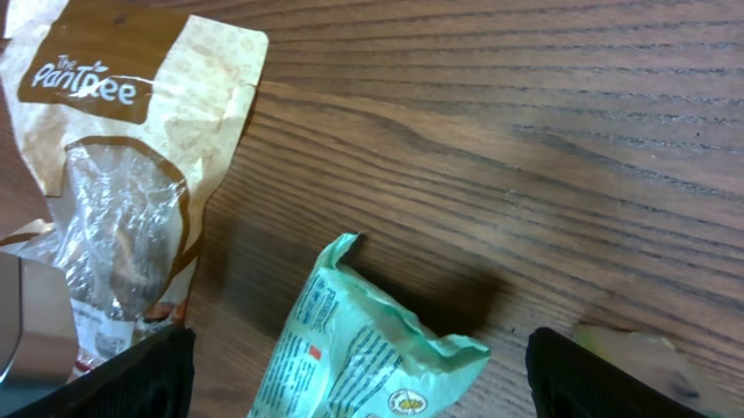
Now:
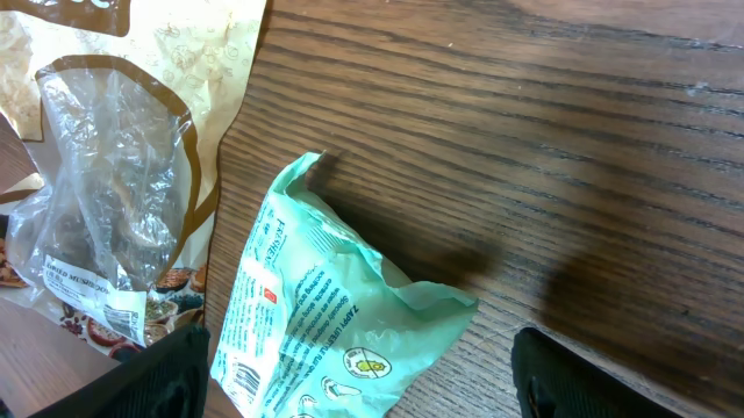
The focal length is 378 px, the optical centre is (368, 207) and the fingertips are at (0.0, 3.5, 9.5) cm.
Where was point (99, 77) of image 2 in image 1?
[116, 151]
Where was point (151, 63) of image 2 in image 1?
[160, 144]
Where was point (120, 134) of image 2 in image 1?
[128, 194]
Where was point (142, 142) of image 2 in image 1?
[145, 201]
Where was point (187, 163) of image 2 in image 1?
[180, 219]
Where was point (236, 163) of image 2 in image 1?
[217, 219]
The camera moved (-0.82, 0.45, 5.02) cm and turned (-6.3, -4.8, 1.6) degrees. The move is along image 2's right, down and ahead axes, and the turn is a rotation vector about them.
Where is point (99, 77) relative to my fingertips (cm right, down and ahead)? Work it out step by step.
Same point in image 1: (116, 151)
Lens distortion: small
Corrected for the turn = (116, 151) rotated by (6.3, 4.8, -1.6) degrees = (153, 118)
Shift in x = 153 − 99 = 54 px
Pixels from centre = 153 − 368 = -215 px
Depth = (focal length × move right − pixels from centre × move ahead) ÷ shift = (378 × (-0.82) − (-215) × 5.02) ÷ 54 = (-309.96 − (-1079.3)) ÷ 54 = 769.34 ÷ 54 = 14.2 cm
Right of the camera = (x − centre x) × depth ÷ focal length = (99 − 368) × 14.2 ÷ 378 = -10.1 cm
Down from the camera = (y − centre y) × depth ÷ focal length = (77 − 207) × 14.2 ÷ 378 = -4.9 cm
Offset = (right, down, depth) − fingertips = (-10.1, -4.9, 14.2) − (0.0, 3.5, 9.5) = (-10.1, -8.4, 4.7) cm
If I closed now, would that point be between the fingertips? no
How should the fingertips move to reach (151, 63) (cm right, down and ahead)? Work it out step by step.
Same point in image 1: (160, 144)
Lens distortion: small
Corrected for the turn = (160, 144) rotated by (6.3, 4.8, -1.6) degrees = (193, 109)
Shift in y = 109 − 63 = 46 px
Pixels from centre = 109 − 207 = -98 px
Depth = (focal length × move down − pixels from centre × move ahead) ÷ shift = (378 × 0.45 − (-98) × 5.02) ÷ 46 = (170.1 − (-491.96)) ÷ 46 = 662.06 ÷ 46 = 14.4 cm
Right of the camera ≈ -8.4 cm
Down from the camera ≈ -5.6 cm
Offset = (right, down, depth) − fingertips = (-8.4, -5.6, 14.4) − (0.0, 3.5, 9.5) = (-8.4, -9.1, 4.9) cm
If I closed now, would that point be between the fingertips? no
